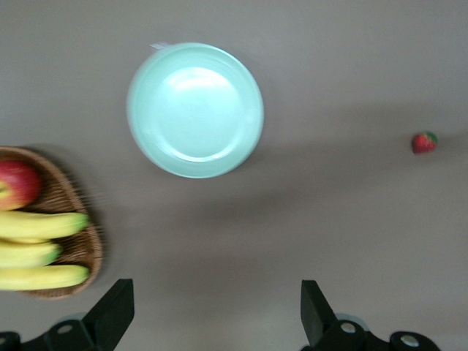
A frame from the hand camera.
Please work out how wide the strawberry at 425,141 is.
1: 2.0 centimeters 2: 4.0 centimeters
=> 2
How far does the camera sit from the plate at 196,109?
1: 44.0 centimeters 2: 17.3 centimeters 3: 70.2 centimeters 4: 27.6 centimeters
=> 1
